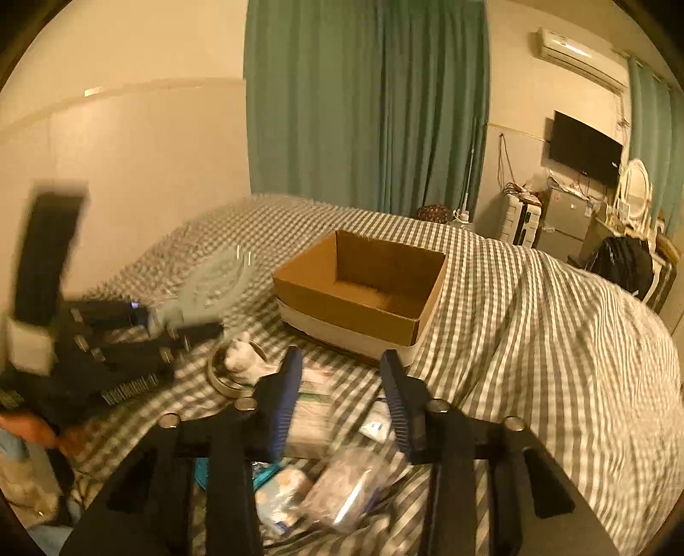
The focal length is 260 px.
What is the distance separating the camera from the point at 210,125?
2.246 feet

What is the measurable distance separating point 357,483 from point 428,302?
0.233m

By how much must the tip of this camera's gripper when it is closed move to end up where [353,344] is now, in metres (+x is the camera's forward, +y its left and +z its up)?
(0.229, -0.016, -0.043)

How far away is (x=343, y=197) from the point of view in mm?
1772

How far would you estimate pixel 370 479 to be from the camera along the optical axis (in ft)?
0.692

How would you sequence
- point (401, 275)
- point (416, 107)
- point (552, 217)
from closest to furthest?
1. point (401, 275)
2. point (552, 217)
3. point (416, 107)

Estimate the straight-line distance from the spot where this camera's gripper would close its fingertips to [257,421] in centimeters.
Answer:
6.3

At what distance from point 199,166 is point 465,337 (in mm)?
882

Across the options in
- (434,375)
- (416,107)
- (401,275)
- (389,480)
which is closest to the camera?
(389,480)

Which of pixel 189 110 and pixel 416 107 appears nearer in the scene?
pixel 189 110

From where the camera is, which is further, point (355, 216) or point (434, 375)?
point (355, 216)

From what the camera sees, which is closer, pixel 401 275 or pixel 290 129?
pixel 401 275

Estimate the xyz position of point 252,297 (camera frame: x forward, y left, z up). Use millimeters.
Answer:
(492, 171, -19)

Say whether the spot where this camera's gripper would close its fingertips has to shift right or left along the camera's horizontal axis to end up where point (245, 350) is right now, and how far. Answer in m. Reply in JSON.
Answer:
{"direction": "left", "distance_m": 0.123}

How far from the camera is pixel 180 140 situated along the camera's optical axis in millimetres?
604

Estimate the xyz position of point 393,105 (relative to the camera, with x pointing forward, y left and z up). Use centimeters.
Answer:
(190.7, -46.9, 160.4)

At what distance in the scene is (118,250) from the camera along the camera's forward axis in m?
0.527

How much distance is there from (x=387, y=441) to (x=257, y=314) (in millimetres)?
295

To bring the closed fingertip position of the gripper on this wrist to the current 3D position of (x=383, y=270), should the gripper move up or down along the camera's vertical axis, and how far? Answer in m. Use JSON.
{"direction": "up", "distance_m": 0.067}

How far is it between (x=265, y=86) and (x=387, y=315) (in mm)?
1103

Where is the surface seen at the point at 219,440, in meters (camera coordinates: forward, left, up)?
(0.063, 0.036, -0.046)

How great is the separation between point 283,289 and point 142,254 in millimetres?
565

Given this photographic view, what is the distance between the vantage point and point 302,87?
1.048 m

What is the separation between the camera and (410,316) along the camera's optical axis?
44.9 cm

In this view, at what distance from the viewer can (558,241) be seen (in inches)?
56.68

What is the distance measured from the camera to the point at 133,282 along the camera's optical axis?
1.738 ft

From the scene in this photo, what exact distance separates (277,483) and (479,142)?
243.6cm
